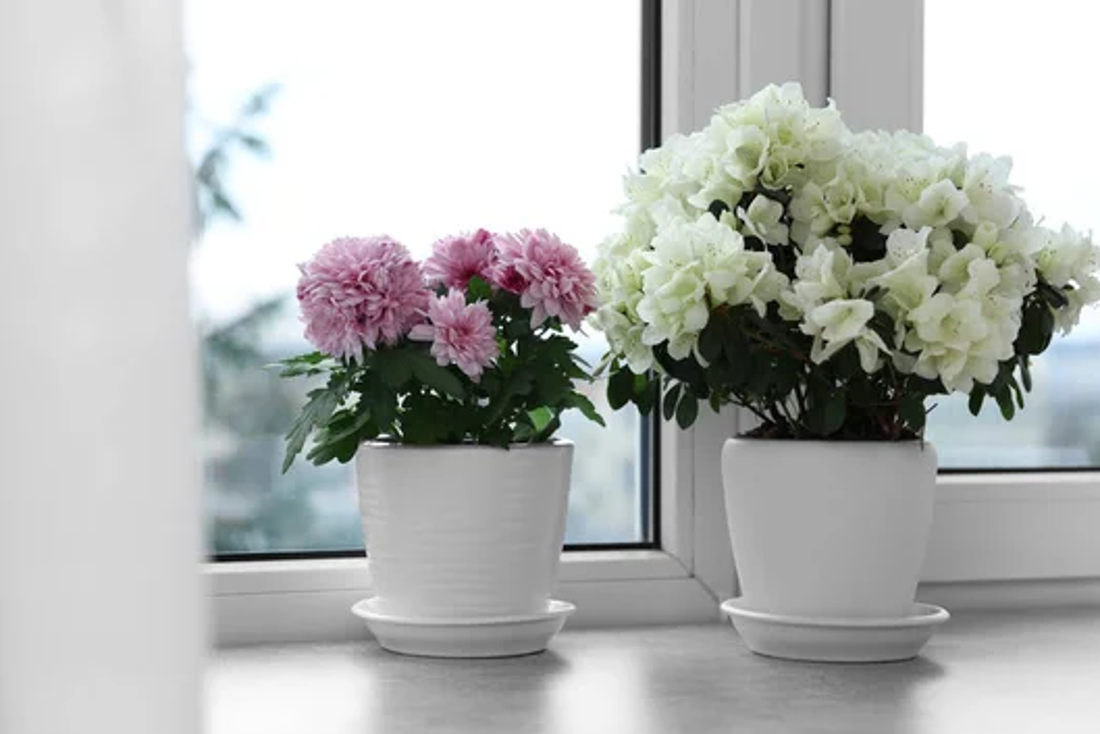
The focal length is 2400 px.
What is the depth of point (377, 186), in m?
1.66
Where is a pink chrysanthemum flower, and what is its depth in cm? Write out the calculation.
Position in the image: (360, 296)
Endpoints: (304, 327), (418, 265)
Size in the image = √((418 - 304)² + (327 - 265)²) = 130 px
Actual size ≈ 8.1 cm
Depth = focal length · actual size / size in the image = 2400 · 8.1 / 130 = 149.5 cm
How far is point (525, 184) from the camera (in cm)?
170.4
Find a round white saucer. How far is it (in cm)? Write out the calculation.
Position in the image: (464, 633)
Endpoints: (352, 612), (558, 631)
Size in the image = √((558 - 352)² + (631 - 612)²) = 207 px
Actual size ≈ 13.1 cm
Depth = focal length · actual size / size in the image = 2400 · 13.1 / 207 = 151.9 cm
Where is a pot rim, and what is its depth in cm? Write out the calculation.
Position in the image: (470, 446)
Endpoints: (360, 446), (574, 446)
Size in the image = 574 - 360 = 214 px
Actual size ≈ 13.7 cm
Depth = focal length · actual size / size in the image = 2400 · 13.7 / 214 = 153.6 cm
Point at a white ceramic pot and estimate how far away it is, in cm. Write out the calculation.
Position in the image: (464, 527)
Endpoints: (364, 529), (566, 525)
Size in the image = √((566 - 364)² + (529 - 525)²) = 202 px
Actual size ≈ 12.7 cm
Depth = focal length · actual size / size in the image = 2400 · 12.7 / 202 = 150.9 cm
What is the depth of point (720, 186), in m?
1.51
